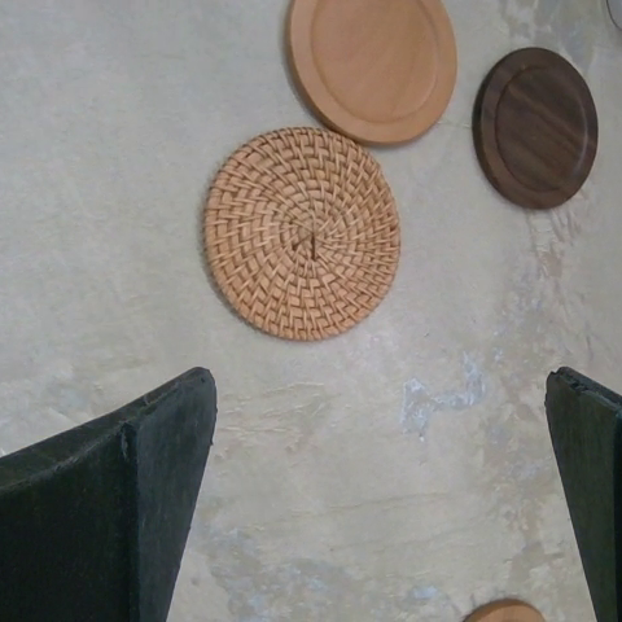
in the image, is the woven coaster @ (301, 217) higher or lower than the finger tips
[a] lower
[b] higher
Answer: [b]
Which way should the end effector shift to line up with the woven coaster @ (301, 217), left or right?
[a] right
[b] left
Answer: [b]
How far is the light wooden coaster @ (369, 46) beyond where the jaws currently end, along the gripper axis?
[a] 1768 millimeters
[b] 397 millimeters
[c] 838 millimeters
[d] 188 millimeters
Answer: [d]
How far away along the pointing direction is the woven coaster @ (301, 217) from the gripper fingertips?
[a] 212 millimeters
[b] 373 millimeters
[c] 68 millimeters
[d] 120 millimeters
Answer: [d]
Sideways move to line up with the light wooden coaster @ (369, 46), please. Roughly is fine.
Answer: left by 6 millimeters
